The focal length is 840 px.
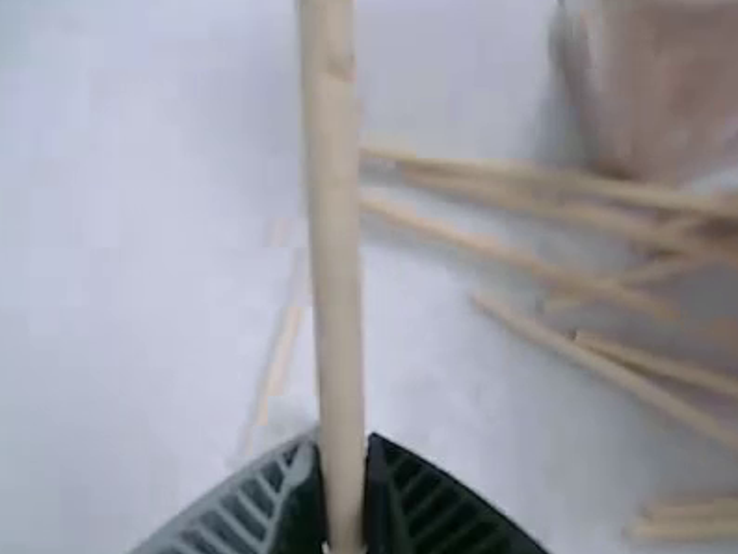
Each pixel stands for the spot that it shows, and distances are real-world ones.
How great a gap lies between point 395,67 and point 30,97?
15.2 centimetres

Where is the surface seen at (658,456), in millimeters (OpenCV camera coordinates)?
(95, 59, 271)

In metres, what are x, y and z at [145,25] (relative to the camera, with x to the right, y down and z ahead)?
(-0.087, -0.098, 0.333)

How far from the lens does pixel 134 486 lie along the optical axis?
32.1 cm

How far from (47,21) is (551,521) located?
273 mm

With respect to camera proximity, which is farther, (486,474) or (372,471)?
(486,474)

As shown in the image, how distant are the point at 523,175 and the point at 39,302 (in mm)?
196

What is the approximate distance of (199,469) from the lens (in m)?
0.315

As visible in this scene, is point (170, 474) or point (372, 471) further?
point (170, 474)

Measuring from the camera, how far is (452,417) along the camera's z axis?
290mm

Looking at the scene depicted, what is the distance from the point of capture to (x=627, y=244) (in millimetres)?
278

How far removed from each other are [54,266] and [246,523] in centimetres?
25.7

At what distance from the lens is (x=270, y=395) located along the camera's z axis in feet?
1.014

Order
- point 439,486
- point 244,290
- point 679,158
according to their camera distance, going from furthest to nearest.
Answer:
point 244,290 → point 679,158 → point 439,486

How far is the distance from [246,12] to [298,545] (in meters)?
0.253

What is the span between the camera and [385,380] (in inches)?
11.72

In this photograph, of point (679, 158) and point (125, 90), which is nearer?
point (679, 158)

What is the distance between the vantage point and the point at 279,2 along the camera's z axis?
1.044ft

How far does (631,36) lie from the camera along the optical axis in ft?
0.576

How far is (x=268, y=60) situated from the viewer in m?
0.318

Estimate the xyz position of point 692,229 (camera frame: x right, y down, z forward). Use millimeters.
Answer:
(105, -15, 273)

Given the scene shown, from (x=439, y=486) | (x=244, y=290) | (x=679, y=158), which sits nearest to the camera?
(x=439, y=486)

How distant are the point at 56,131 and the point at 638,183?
0.738 feet
